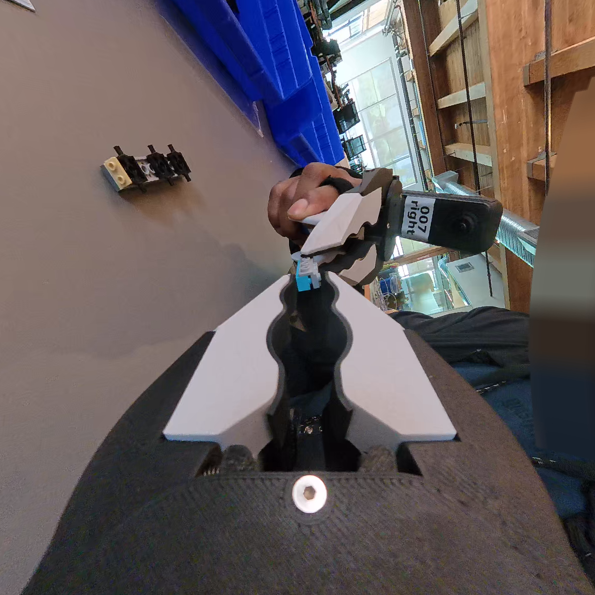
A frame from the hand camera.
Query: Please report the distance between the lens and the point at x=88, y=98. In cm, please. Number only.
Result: 18.9
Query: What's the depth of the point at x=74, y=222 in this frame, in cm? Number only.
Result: 15.7
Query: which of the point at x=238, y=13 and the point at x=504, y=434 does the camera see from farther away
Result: point at x=238, y=13
